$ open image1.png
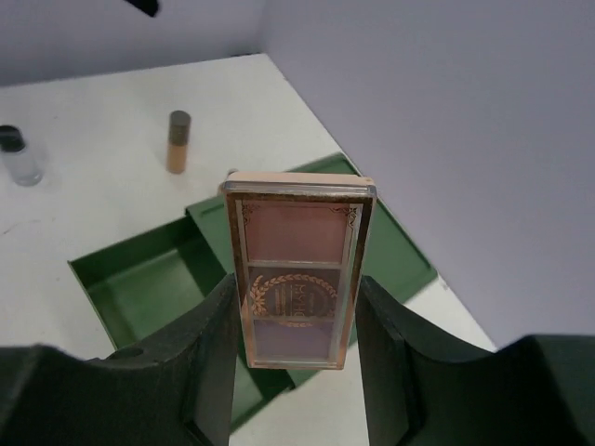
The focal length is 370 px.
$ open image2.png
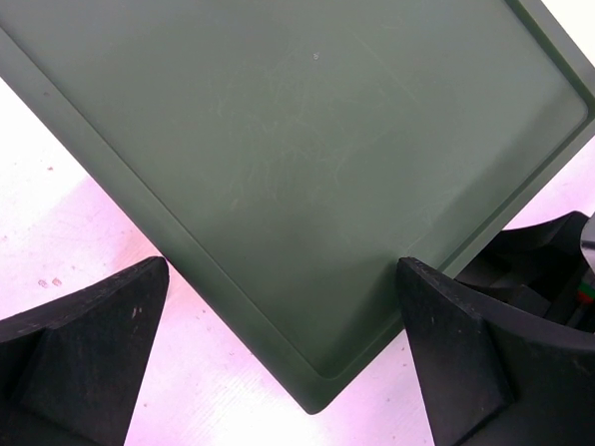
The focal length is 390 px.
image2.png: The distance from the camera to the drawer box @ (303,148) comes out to 14.5 cm.
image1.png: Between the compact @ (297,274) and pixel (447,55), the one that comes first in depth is the compact @ (297,274).
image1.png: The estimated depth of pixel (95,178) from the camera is 55.6 cm.
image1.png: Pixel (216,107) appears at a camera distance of 71.1 cm.
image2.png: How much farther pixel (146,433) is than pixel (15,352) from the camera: 27.0 cm.
